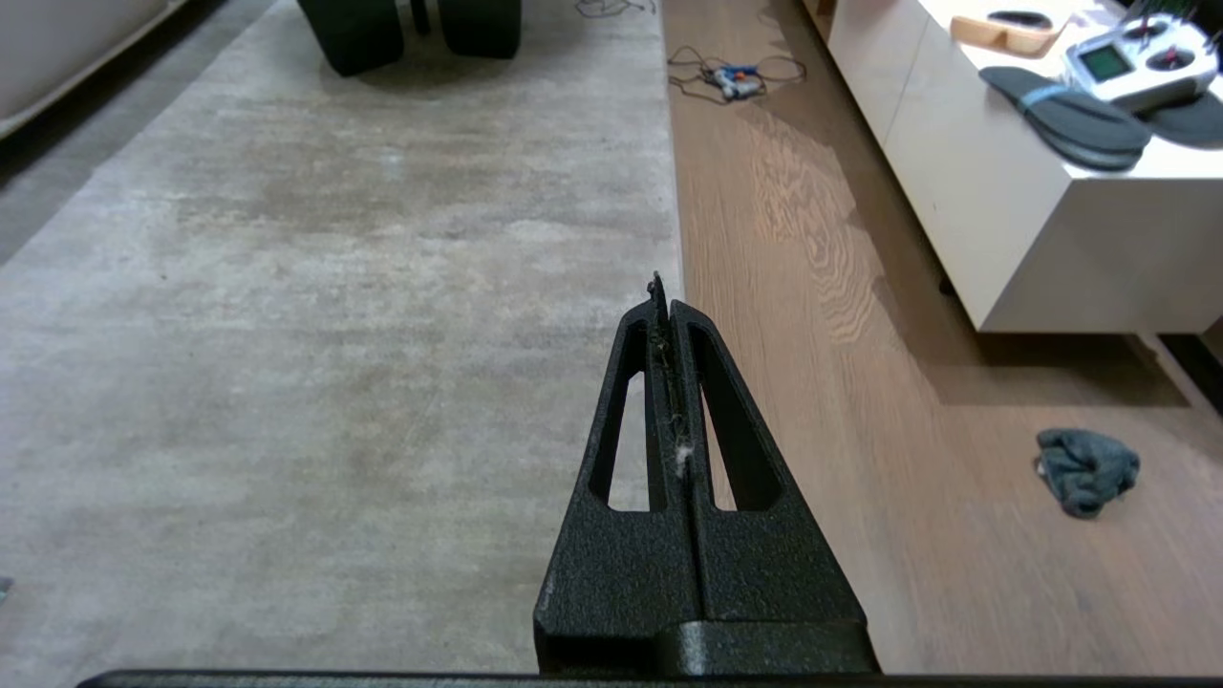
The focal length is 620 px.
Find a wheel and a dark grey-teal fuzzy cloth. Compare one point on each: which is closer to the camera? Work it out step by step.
Wheel: pixel (478, 36), depth ≈ 190.2 cm
Dark grey-teal fuzzy cloth: pixel (1089, 464), depth ≈ 91.6 cm
Depths: 91.6 < 190.2
Closer: dark grey-teal fuzzy cloth
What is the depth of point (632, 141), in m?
1.60
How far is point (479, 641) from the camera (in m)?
0.80
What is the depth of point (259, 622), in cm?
81.9
